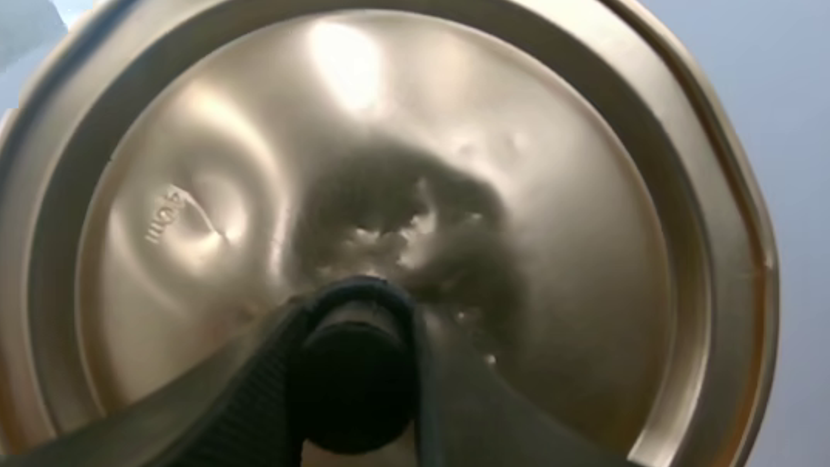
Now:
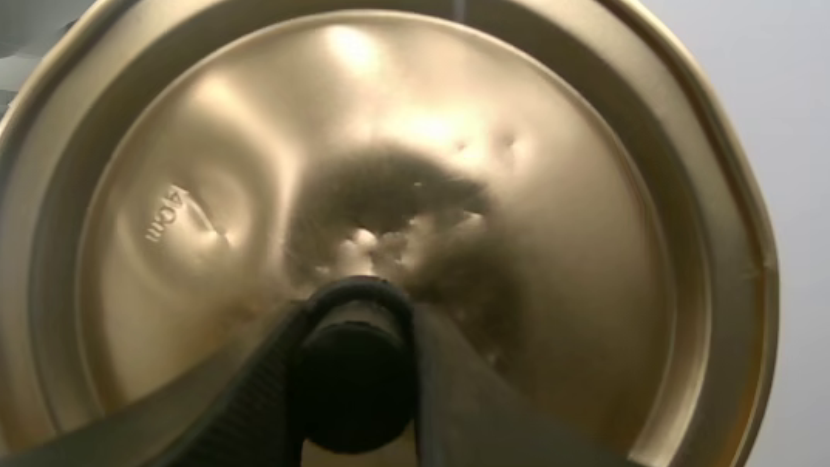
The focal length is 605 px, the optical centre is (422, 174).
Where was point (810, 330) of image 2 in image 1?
[737, 106]
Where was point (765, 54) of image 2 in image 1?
out of view
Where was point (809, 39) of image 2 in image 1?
out of view
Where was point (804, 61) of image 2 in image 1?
out of view
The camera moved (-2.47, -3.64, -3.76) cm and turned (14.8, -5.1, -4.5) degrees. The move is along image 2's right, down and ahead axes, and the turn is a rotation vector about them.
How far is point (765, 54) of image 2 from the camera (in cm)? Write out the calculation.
Same point in image 1: out of view, so can't triangulate
Estimated depth ≈ 43.9 cm
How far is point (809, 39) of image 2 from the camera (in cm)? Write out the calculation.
Same point in image 1: out of view, so can't triangulate
Estimated depth ≈ 43.3 cm
